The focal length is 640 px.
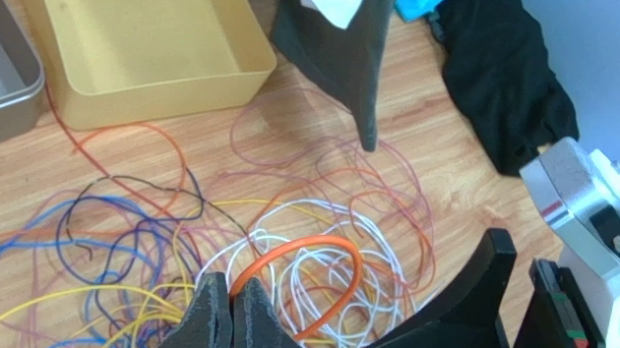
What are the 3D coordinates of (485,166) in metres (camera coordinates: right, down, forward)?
(0.183, -0.007, 0.703)

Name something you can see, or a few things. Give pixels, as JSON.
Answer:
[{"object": "cables", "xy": [188, 265]}]

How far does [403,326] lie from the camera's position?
12.70 inches

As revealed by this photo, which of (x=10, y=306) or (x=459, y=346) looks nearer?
(x=459, y=346)

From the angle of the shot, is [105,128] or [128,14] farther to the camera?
[128,14]

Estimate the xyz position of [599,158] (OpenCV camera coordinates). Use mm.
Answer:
(106, -5, 248)

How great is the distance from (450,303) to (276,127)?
0.328 meters

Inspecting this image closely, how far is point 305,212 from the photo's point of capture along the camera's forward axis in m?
0.572

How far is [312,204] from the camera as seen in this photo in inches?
22.83

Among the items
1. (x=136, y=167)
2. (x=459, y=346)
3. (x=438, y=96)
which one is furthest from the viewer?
(x=438, y=96)

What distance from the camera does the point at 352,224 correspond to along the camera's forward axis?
58.9 centimetres

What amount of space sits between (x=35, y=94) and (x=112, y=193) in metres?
0.097

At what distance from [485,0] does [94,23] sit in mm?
449

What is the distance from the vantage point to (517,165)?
2.279 feet

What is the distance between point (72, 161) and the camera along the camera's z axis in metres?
0.495

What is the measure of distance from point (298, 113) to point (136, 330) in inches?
10.54

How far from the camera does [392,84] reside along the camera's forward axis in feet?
2.287

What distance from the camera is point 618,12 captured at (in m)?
0.741
